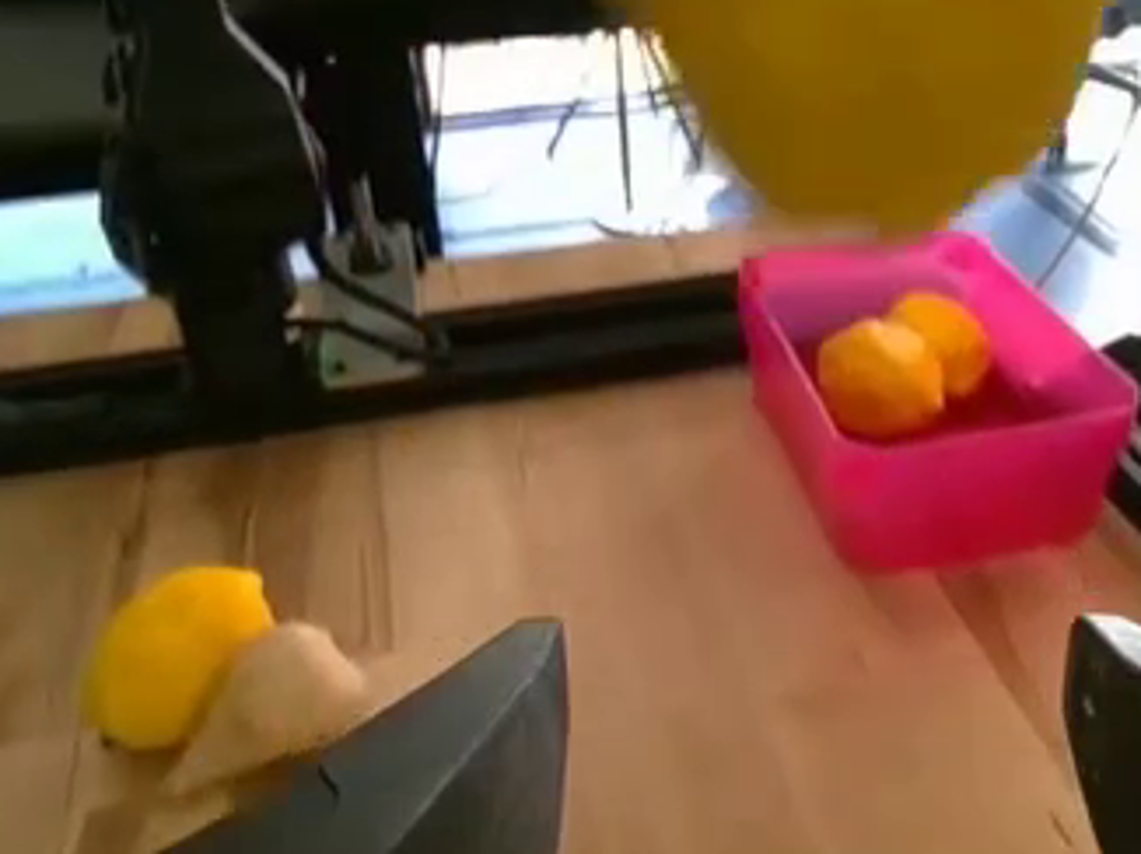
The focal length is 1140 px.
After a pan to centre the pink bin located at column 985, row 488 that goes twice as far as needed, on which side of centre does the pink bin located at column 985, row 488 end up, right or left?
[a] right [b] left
[b]
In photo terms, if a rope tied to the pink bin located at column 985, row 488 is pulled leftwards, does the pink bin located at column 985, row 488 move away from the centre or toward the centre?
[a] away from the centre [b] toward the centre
[b]
